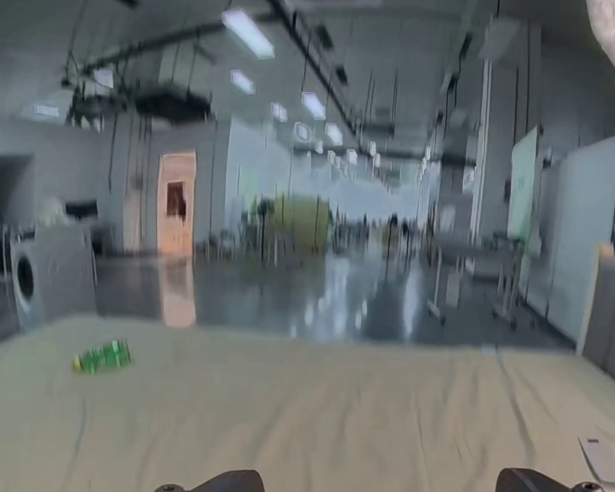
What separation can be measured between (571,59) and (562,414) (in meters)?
7.49

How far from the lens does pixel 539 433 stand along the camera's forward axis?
458 mm

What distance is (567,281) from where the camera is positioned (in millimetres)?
2525

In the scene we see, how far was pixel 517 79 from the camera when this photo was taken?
16.467 feet

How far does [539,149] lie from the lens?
124.29 inches

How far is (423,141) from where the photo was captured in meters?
7.25

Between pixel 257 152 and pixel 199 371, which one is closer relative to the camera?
pixel 199 371

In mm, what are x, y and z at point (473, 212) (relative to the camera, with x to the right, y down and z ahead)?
(2889, -706, 5586)

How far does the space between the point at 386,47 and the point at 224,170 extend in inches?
165.45

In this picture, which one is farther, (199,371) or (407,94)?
(407,94)

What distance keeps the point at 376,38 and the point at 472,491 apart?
24.961ft

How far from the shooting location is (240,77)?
747.8cm

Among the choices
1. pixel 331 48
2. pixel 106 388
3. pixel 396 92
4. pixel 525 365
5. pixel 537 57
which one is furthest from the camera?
pixel 396 92

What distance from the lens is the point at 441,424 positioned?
53.2cm

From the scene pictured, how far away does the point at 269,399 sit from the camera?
2.121 feet

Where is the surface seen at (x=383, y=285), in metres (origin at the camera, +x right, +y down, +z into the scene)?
(1.023, 0.533, 4.534)

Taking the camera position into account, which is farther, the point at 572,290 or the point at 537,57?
the point at 537,57

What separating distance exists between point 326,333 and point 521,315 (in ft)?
7.16

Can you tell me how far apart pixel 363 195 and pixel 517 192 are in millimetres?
4043

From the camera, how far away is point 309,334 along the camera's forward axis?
2.58 m

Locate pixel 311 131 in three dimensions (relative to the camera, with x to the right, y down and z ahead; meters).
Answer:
(0.015, -2.638, 7.726)

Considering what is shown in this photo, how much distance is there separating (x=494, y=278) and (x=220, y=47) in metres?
7.11

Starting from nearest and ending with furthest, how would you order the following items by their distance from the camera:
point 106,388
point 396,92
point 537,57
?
point 106,388
point 537,57
point 396,92
